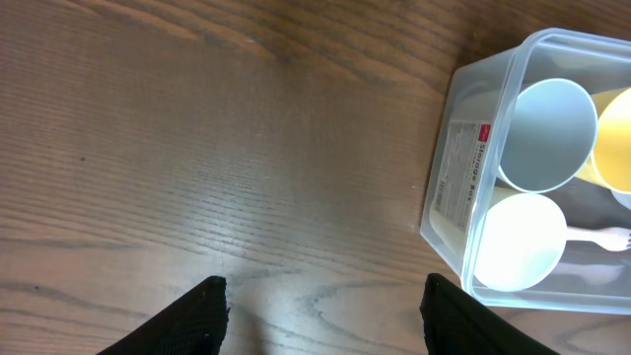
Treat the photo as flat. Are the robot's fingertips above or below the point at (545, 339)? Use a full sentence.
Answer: The robot's fingertips appear above the point at (545, 339) in the photo.
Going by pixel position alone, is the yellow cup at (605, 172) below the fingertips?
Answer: No.
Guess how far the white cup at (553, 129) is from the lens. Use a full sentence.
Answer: The picture puts the white cup at (553, 129) at a depth of 236 mm.
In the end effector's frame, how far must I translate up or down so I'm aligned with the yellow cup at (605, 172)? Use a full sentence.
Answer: The up/down move of the end effector in its own frame that lines it up with the yellow cup at (605, 172) is 24 mm down.
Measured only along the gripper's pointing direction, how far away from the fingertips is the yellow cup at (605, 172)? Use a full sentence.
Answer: Only counting the approach direction, the yellow cup at (605, 172) is forward of the fingertip plane by 137 mm.
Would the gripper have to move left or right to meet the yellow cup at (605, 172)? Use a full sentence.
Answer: To line up with the yellow cup at (605, 172), the gripper must shift right.
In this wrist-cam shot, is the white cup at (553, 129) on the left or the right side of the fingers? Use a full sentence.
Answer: The side of the gripper that the white cup at (553, 129) is on is the right.
